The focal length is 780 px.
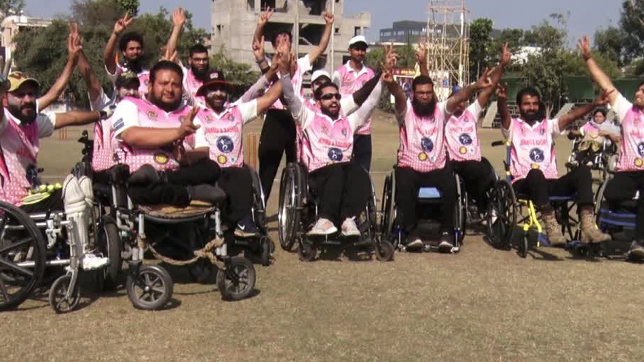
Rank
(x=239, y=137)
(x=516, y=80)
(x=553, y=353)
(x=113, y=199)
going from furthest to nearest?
(x=516, y=80), (x=239, y=137), (x=113, y=199), (x=553, y=353)

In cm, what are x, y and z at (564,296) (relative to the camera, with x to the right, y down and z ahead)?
(164, 78, 532)

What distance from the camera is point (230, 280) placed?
5.05m

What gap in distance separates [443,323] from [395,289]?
0.82 meters

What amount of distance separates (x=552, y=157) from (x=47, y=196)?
438 centimetres

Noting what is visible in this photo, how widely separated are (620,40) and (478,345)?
48.3 meters

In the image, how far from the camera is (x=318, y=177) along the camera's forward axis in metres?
6.40

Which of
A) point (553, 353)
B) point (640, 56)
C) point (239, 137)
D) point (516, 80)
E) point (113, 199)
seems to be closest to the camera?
point (553, 353)

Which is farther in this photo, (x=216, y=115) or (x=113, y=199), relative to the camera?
(x=216, y=115)

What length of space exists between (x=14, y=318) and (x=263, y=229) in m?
2.07

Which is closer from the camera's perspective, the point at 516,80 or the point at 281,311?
the point at 281,311

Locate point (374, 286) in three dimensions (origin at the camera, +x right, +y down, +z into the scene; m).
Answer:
(0.36, 0.74, 5.48)

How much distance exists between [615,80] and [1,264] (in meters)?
29.2

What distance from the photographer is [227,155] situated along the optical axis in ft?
20.3

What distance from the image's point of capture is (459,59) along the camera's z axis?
53345mm

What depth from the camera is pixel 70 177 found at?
4839 millimetres

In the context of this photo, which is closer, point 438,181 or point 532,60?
point 438,181

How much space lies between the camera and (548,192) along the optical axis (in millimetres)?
6688

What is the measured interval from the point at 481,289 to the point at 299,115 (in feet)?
6.98

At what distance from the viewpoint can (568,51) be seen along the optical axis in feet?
142

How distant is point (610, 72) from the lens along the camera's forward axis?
46.0 meters

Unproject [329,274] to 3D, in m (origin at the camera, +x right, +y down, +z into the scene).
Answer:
(0.06, 0.70, 5.85)

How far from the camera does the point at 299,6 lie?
66.1 metres
